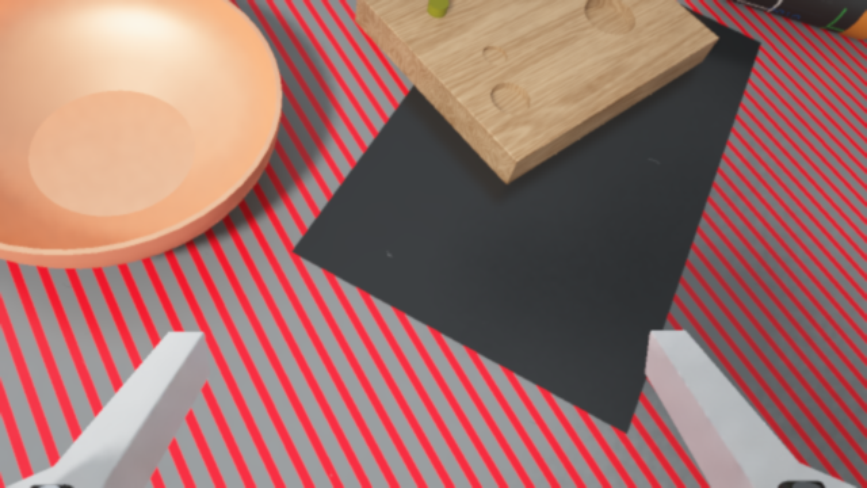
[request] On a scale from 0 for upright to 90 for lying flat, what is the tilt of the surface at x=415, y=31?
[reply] 90 degrees
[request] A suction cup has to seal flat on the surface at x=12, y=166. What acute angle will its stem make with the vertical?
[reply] 23 degrees
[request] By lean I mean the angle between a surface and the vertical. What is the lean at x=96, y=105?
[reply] 90 degrees
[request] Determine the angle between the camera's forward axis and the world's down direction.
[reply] 31 degrees
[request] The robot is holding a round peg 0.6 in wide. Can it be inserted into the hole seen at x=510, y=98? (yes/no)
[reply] yes
